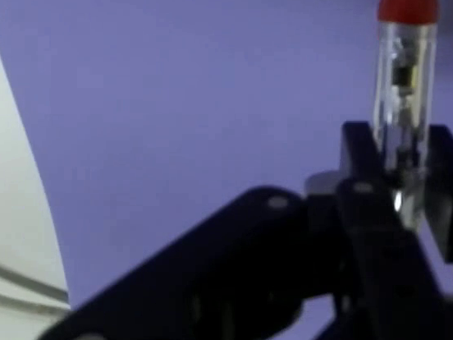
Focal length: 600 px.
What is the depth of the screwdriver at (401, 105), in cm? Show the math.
Real size: about 1.5 cm
Endpoints: (374, 103), (431, 108)
Size in pixels = sqrt((431 - 374)^2 + (108 - 103)^2) = 57 px
Distance = focal length * real size / size in pixels = 600 * 1.5 / 57 = 15.8 cm
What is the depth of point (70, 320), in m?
0.088
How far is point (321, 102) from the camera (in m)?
0.257
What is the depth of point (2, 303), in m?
0.322
